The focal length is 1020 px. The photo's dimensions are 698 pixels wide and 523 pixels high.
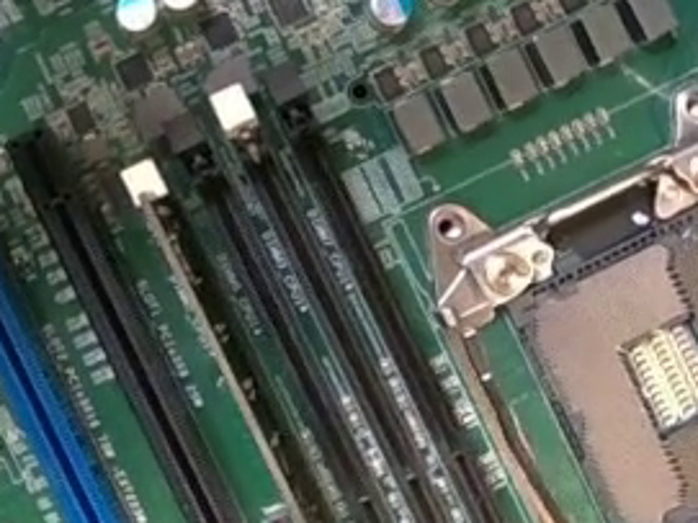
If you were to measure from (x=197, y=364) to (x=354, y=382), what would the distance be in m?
0.032

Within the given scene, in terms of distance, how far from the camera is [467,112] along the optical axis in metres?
0.199

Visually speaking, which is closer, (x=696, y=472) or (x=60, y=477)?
(x=60, y=477)

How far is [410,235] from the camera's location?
0.207m

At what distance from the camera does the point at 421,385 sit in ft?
0.667

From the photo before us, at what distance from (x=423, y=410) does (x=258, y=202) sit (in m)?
0.053

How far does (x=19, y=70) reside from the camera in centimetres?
19.8

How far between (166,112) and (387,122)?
0.146 ft

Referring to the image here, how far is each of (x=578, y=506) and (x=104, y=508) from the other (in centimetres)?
9.5

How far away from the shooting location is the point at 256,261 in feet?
0.662

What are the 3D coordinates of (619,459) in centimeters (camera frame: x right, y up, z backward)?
(5.4, -4.0, -21.2)

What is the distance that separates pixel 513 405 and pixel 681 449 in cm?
3.5

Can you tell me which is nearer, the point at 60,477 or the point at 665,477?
the point at 60,477

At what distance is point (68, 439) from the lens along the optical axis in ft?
0.630

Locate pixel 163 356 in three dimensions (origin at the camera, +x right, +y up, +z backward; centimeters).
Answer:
(-3.7, -1.9, -20.2)

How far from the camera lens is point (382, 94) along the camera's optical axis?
20.4 cm

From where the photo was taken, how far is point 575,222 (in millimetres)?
209

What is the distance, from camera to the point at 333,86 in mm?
204

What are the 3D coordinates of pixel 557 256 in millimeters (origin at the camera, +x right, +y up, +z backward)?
(42, 1, -209)

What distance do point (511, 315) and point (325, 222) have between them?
0.041 meters
